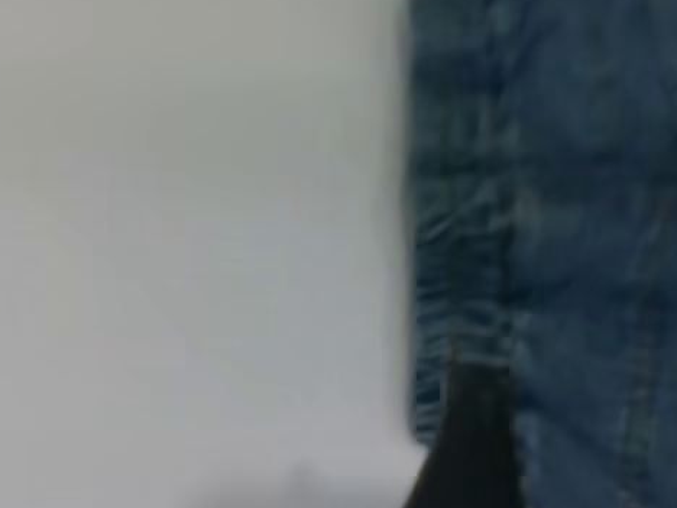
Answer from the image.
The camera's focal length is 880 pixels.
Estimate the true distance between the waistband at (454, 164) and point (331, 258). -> 0.073 m
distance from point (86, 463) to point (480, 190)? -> 0.211 m
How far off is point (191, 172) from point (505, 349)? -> 0.170 m
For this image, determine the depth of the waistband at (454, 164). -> 0.415 m
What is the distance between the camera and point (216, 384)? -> 0.398 m
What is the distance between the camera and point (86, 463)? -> 0.389 m
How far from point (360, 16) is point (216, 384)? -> 0.201 m
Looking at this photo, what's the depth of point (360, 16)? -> 0.457 m
